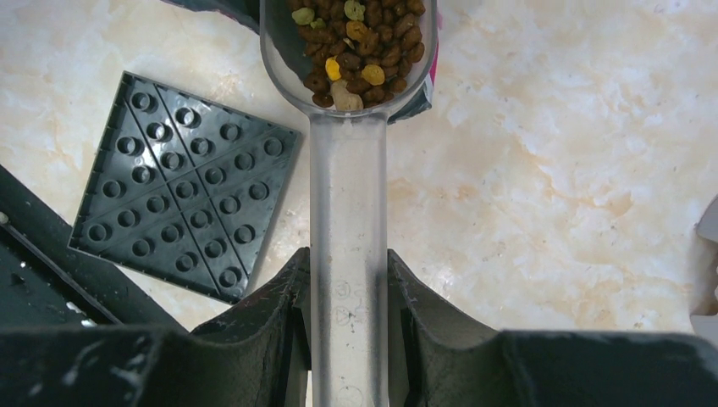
Find the distance between the surface at (35, 220) and the camera. In centimetres, please. Just the number.
26.7

From the camera, how far is the surface at (182, 170)? In centimetres, please. Just the number.
25.5

is the surface at (344, 23) more distant from the lens than the surface at (70, 234)
no

Check whether the distance from the camera to the surface at (163, 88) is below 15 cm.
no

Is the surface at (12, 288) in excess of 12 cm from the lens?
yes

